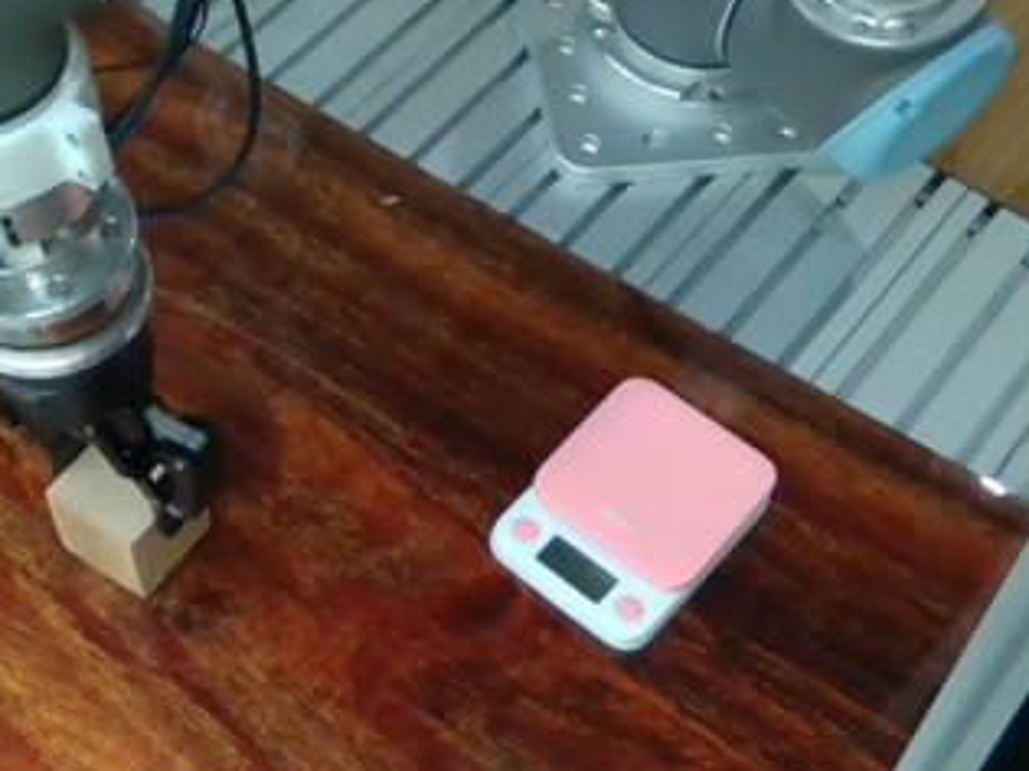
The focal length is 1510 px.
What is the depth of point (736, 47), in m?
0.920
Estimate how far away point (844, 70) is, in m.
0.851
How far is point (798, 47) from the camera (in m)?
0.866
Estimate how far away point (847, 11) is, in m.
0.825
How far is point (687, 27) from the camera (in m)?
0.955
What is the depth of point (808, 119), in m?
0.899
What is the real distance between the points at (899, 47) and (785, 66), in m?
0.079
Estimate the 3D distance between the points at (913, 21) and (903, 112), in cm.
5.2
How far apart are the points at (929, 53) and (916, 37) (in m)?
0.016
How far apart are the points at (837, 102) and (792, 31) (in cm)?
4.9
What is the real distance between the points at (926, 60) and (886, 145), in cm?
5.1
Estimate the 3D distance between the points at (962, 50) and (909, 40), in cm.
3.7
